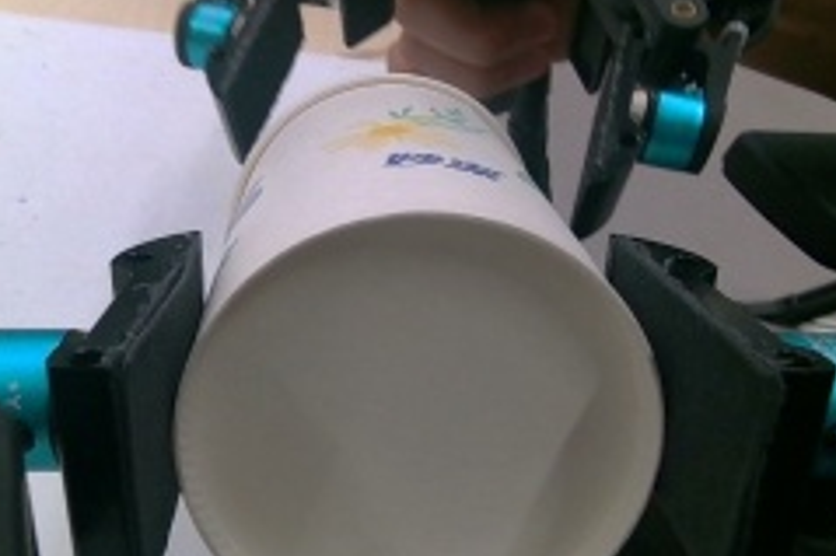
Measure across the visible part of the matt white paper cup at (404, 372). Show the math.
Physical span ≈ 5.2 cm
Opposite edges: (194, 520), (581, 249)
Span in the image = √((581 - 194)² + (520 - 249)²) = 472 px
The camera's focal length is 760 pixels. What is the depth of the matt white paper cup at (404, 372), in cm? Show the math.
Depth = focal length × physical span / span in the image = 760 × 5.2 / 472 = 8.4 cm
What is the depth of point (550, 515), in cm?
8.5
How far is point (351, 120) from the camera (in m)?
0.12
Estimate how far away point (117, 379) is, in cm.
7.3
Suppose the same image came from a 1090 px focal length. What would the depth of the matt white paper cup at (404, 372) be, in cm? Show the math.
Depth = focal length × physical span / span in the image = 1090 × 5.2 / 472 = 12.0 cm
